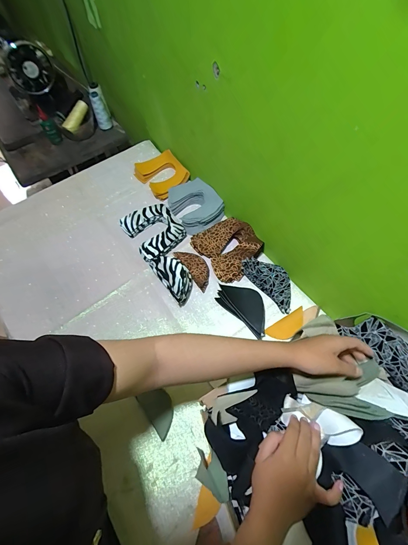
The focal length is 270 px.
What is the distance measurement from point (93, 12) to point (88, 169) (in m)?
0.40

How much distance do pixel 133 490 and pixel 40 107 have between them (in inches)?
42.03

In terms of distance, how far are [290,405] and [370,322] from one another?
0.651ft

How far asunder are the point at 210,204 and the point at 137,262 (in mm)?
248

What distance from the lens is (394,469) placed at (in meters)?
0.34

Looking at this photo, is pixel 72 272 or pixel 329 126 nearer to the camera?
pixel 329 126

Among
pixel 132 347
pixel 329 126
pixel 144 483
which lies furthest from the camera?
pixel 144 483

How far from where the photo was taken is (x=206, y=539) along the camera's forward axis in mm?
426

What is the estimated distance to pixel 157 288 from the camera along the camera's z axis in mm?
652

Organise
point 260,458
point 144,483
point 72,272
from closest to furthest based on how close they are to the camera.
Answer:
point 260,458, point 144,483, point 72,272

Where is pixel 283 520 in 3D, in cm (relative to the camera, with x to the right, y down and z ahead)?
(9.8, 30.7, 33.5)

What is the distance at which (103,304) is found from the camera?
62.8 cm

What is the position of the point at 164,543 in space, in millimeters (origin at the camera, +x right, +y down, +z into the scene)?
(-64, 430, 429)

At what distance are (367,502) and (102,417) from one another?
423 millimetres

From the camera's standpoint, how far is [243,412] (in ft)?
1.35

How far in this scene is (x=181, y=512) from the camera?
449 millimetres

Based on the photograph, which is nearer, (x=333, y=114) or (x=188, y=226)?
(x=333, y=114)

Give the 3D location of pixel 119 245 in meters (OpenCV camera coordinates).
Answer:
(-0.222, -0.072, 0.708)

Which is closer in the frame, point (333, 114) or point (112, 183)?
point (333, 114)

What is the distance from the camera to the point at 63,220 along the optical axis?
0.75 m

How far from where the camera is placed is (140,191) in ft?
2.66

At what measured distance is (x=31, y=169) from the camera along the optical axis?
32.65 inches

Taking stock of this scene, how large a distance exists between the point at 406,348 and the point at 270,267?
297mm
